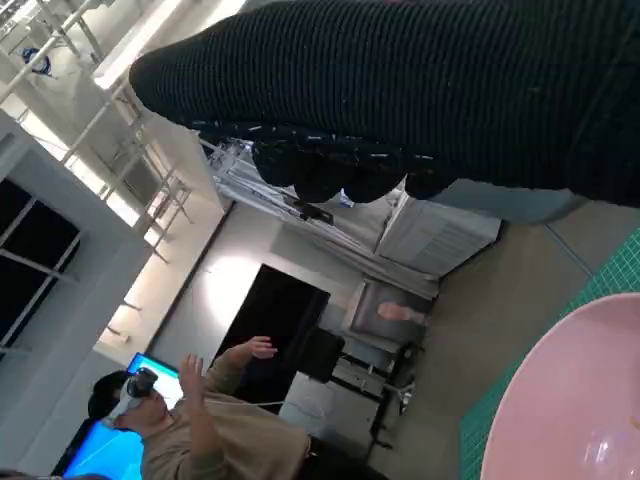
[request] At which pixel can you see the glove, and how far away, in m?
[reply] (419, 89), 0.073 m
